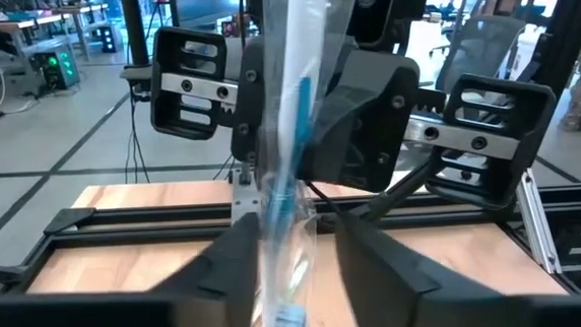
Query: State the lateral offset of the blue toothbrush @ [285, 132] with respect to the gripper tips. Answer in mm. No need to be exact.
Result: Left by 4 millimeters.
